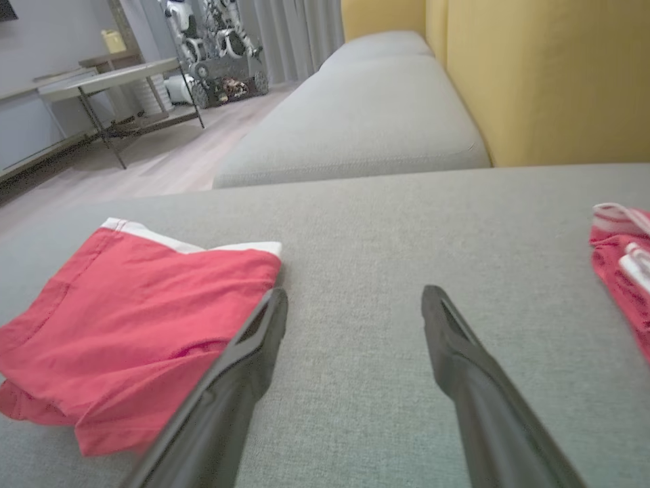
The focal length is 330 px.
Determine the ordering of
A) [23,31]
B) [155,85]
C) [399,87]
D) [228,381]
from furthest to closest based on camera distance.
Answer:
[155,85] > [23,31] > [399,87] > [228,381]

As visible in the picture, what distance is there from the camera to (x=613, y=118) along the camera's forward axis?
0.44 meters

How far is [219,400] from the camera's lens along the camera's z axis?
0.227 feet

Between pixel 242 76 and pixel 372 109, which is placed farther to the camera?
pixel 242 76

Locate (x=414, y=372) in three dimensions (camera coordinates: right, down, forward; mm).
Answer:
(56, 80, 200)

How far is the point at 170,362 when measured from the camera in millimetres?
195

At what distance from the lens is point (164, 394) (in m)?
0.19

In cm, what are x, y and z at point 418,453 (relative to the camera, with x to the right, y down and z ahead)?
(5.0, 11.2, 16.6)

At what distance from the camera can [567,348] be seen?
0.19m

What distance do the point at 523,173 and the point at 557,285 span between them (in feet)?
0.71

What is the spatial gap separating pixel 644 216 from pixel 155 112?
3678mm

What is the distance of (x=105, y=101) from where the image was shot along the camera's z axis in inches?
107.30

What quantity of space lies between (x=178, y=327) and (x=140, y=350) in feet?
0.08

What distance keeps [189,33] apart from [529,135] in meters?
3.69

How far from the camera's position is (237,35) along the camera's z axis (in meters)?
3.16

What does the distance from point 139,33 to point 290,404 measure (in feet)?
13.58

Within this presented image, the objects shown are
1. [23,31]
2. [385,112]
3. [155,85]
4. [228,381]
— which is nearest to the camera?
[228,381]

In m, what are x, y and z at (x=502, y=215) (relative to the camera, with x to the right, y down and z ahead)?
(0.171, -0.027, 0.314)

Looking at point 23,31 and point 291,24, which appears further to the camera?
point 291,24

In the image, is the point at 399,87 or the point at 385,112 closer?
the point at 385,112

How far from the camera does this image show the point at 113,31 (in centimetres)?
280.1

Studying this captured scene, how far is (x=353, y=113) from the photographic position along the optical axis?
2.492 ft

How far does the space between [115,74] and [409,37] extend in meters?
1.72
